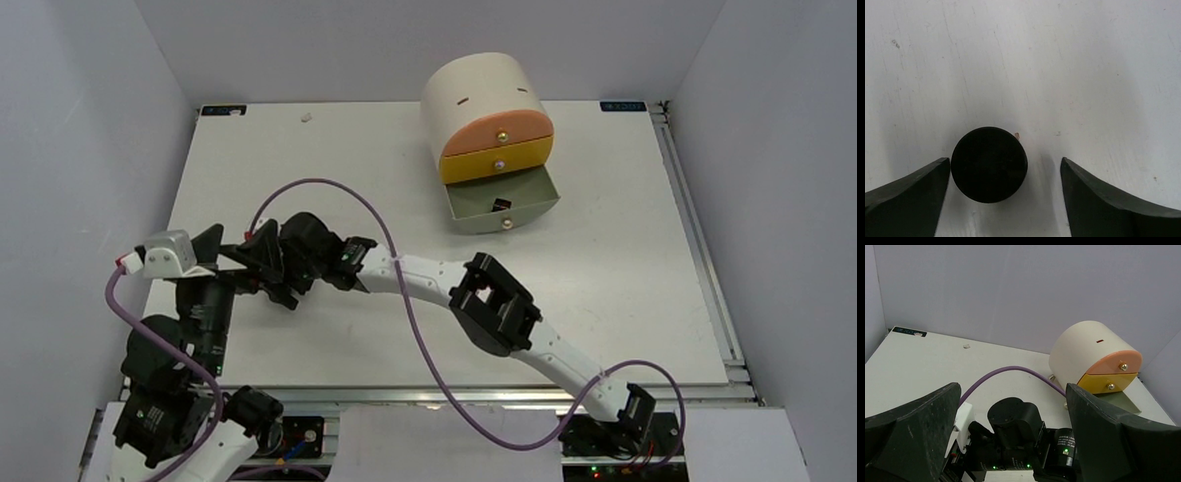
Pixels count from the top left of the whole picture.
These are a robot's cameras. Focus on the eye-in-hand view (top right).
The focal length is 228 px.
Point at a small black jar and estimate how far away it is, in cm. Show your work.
Position in the image: (989, 164)
Edge pixels: (971, 199), (1005, 131)
Apparent span = √((1005 − 971)² + (199 − 131)²) = 76 px
True span ≈ 4.4 cm
Depth = focal length × true span / apparent span = 228 × 4.4 / 76 = 13.2 cm
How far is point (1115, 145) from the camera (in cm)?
16.0
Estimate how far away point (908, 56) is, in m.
0.173
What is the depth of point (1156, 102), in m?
0.161
